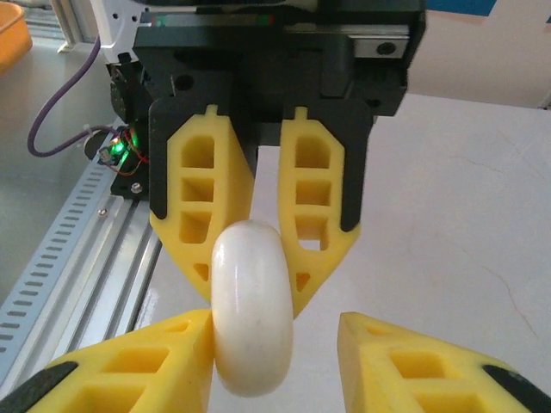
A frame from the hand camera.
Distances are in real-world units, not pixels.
- distance the spot at (250, 372) to the spot at (126, 298): 316 mm
- the spot at (516, 311) distance to camera: 377 mm
- estimated depth of the spot at (213, 346): 85 mm
- real distance the spot at (56, 34) to the spot at (158, 16): 765 mm
- the spot at (158, 16) observed depth: 109 mm
- true distance the spot at (467, 85) to the spot at (516, 311): 529 mm
- proximity winner the spot at (250, 372) vs the spot at (126, 298): The spot at (250, 372)
